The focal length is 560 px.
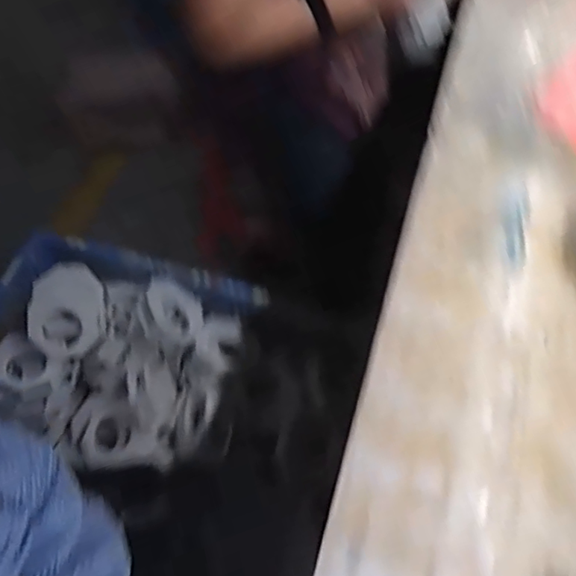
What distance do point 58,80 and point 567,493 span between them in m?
1.477

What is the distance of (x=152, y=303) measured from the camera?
927mm

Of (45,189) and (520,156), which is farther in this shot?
(45,189)

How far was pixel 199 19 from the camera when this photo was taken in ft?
2.285

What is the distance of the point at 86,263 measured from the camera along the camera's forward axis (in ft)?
3.166

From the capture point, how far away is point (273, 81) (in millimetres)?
1458

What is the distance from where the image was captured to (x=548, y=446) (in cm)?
42.5

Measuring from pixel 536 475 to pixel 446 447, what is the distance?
0.217 feet

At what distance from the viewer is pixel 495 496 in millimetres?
401

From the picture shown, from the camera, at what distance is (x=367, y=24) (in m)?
0.799

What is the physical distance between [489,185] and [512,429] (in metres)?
0.258

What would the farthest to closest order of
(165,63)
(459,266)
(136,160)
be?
(136,160)
(165,63)
(459,266)

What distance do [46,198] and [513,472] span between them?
1521 millimetres

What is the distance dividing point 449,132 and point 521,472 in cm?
36.5

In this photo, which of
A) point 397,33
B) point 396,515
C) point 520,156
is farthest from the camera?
point 397,33

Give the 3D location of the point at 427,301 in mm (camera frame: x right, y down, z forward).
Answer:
(125, 12, 499)

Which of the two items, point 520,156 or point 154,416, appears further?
point 154,416

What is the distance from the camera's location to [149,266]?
961 mm

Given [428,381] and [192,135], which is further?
[192,135]

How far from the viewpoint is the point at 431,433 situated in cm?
42.8

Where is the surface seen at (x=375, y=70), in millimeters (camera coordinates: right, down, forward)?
(135, -335, 863)

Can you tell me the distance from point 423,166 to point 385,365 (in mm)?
235

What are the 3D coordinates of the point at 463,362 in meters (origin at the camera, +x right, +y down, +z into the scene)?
(0.145, 0.061, 0.462)
